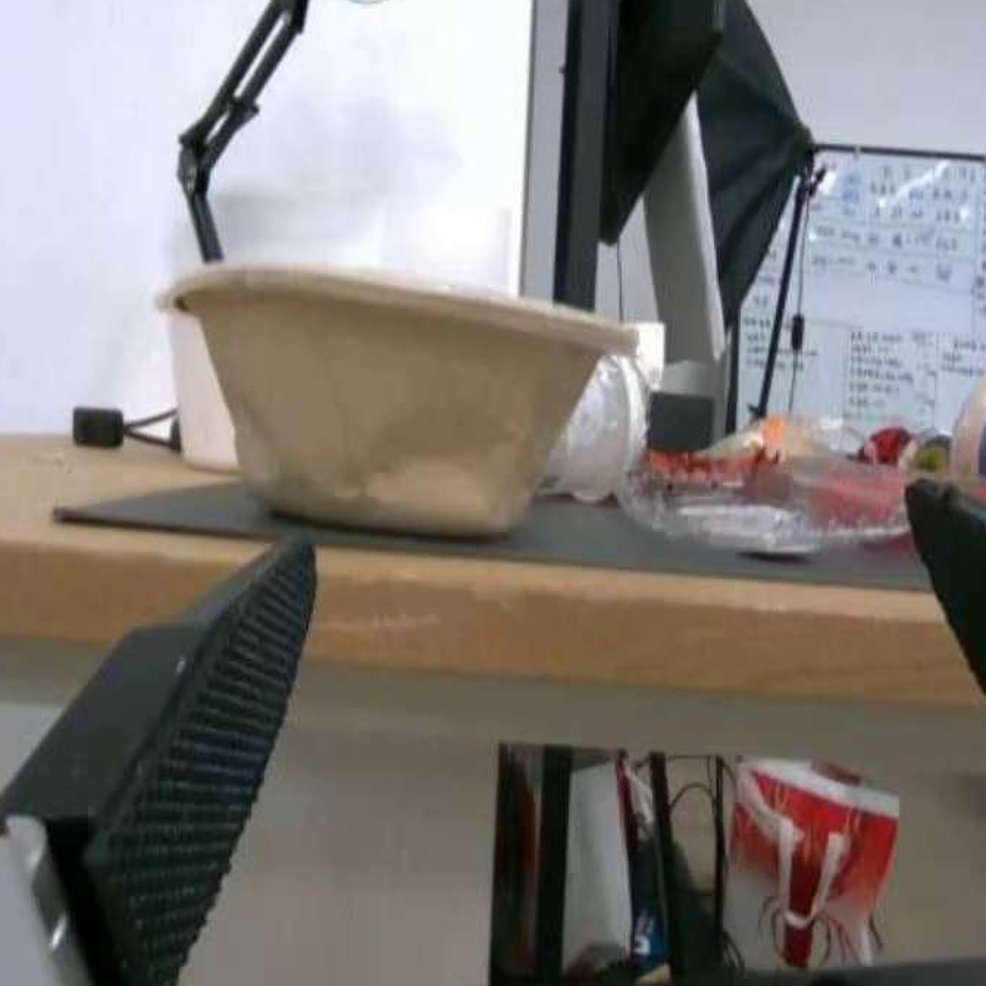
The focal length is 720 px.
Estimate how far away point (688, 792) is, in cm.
196.2
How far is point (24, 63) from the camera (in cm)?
81.6
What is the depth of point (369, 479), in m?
0.251
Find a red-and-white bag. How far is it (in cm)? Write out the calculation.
Position in the image: (813, 830)
Endpoints: (729, 861), (887, 875)
Span in pixels = √((887 − 729)² + (875 − 861)²) = 159 px
Real span ≈ 27.9 cm
Distance = focal length × real span ÷ span in pixels = 720 × 27.9 ÷ 159 = 126.3 cm
